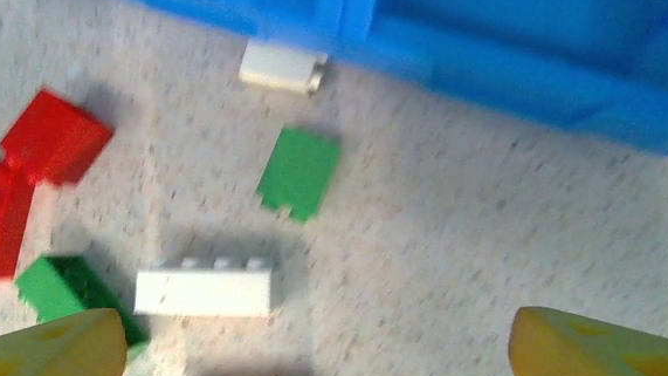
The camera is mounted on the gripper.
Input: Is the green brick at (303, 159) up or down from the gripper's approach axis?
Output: Down.
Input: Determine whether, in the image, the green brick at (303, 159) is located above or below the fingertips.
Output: Above.
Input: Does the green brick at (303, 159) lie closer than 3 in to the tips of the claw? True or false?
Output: False.
